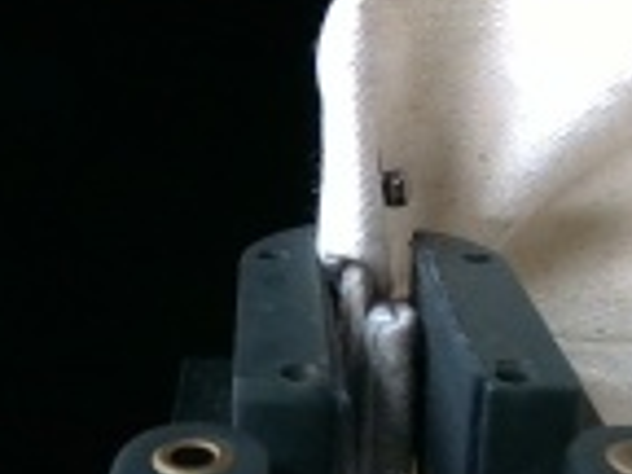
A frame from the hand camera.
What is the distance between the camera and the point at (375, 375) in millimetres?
99 millimetres.
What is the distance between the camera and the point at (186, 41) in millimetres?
1244 millimetres.
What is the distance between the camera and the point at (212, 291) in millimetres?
1269 millimetres.
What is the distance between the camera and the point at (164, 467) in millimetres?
72 millimetres.
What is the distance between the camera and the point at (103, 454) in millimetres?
1209 millimetres.
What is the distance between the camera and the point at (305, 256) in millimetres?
111 millimetres.
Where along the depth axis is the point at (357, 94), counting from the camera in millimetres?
116 millimetres.
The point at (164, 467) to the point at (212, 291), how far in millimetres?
1204 millimetres.
